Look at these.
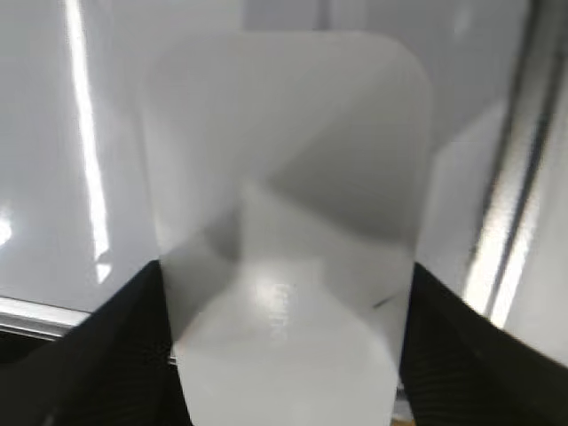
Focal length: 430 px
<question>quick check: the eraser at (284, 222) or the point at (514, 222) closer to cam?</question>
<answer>The eraser at (284, 222)</answer>
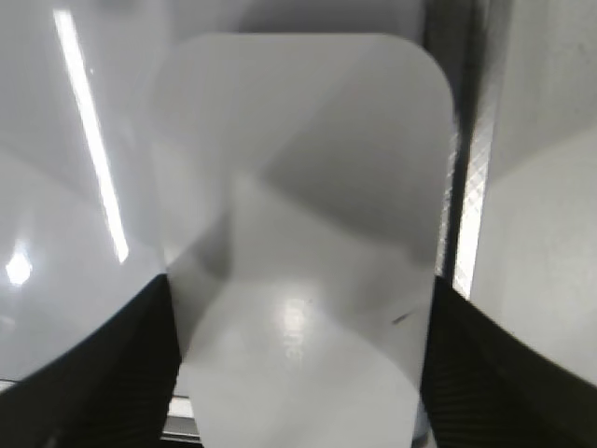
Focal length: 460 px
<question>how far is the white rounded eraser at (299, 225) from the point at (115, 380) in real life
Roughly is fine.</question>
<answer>Approximately 2 inches</answer>
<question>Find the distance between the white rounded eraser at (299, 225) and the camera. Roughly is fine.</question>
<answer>Approximately 4 inches</answer>
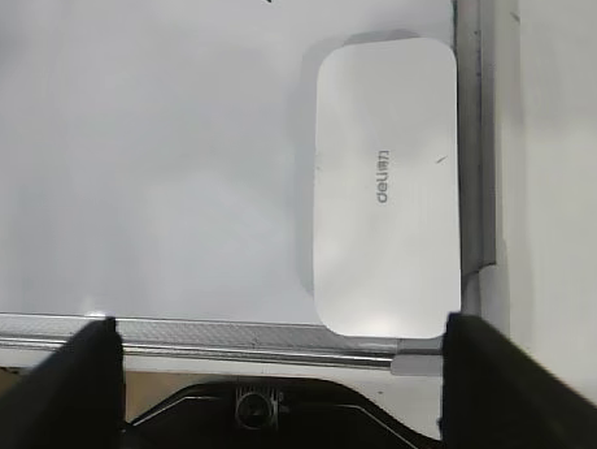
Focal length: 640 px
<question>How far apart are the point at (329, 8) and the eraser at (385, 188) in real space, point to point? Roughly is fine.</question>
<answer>Approximately 4 inches</answer>
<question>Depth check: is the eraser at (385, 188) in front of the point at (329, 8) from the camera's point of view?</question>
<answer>Yes</answer>
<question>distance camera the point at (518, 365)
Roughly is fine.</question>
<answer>Approximately 4 inches</answer>
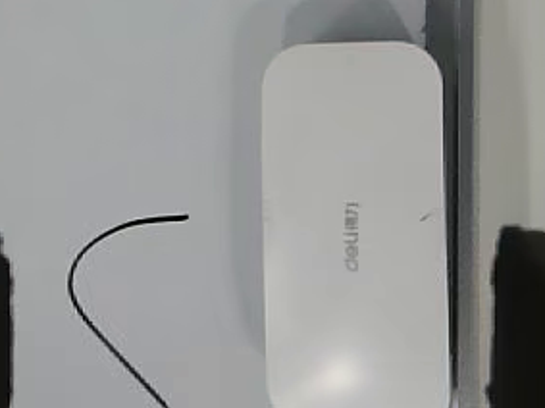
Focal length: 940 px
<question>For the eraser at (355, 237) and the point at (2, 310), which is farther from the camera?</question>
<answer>The eraser at (355, 237)</answer>
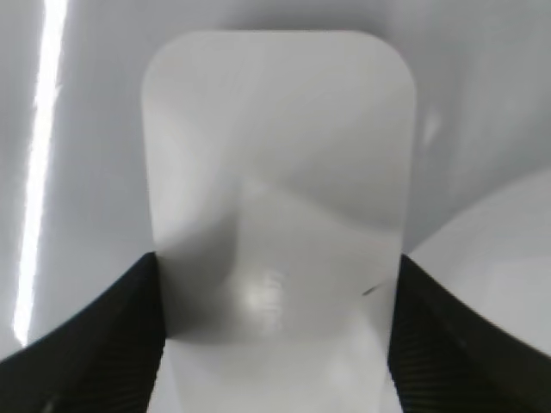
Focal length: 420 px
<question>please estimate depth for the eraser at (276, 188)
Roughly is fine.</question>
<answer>Approximately 4 inches</answer>
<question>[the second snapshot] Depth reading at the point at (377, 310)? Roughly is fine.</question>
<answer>Approximately 4 inches</answer>
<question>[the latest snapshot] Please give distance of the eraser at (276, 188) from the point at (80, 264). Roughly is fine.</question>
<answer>Approximately 4 inches</answer>
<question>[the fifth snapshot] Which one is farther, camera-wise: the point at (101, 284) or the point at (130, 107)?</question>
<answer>The point at (101, 284)</answer>
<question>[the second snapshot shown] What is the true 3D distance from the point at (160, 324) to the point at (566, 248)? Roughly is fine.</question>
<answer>Approximately 4 inches</answer>
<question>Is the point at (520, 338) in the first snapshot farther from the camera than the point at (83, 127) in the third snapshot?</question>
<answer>No</answer>
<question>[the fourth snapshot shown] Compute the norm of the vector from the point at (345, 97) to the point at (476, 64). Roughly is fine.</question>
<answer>Approximately 2 inches</answer>
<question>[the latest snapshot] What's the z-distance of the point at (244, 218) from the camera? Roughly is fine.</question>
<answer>Approximately 4 inches</answer>
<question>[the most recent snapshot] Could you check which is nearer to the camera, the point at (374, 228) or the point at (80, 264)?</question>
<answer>The point at (374, 228)</answer>
